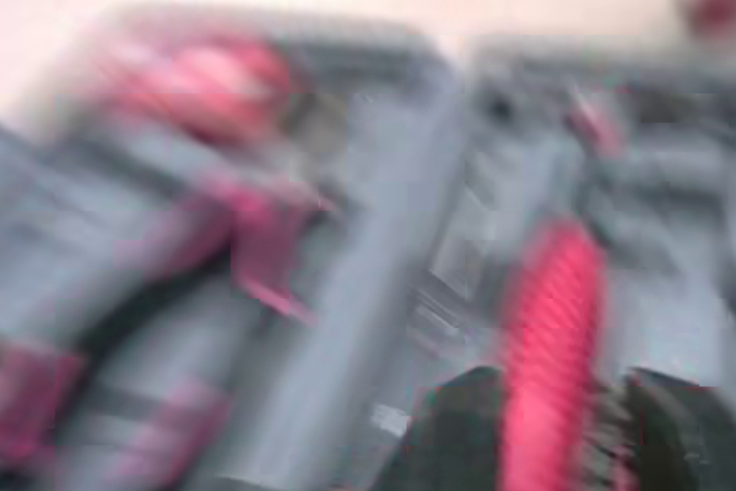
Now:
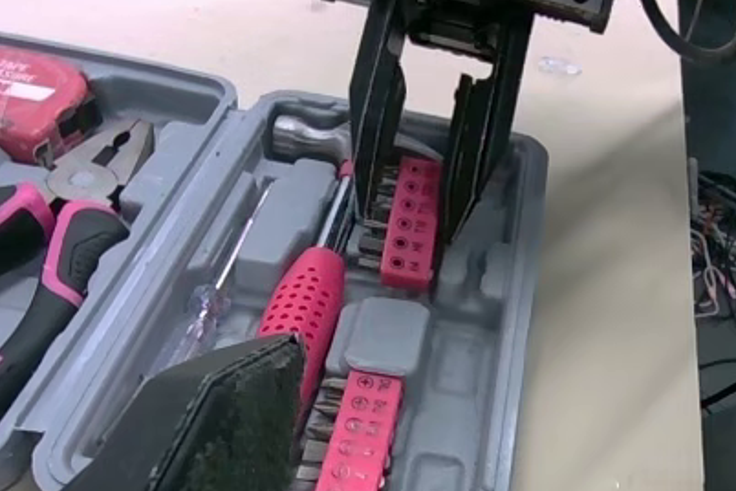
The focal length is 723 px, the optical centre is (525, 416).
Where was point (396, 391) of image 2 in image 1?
hidden
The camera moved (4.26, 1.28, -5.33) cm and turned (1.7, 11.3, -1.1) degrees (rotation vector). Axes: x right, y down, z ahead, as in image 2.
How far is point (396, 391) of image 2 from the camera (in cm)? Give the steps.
In image 1: hidden, so can't triangulate
Estimated depth: about 20.7 cm
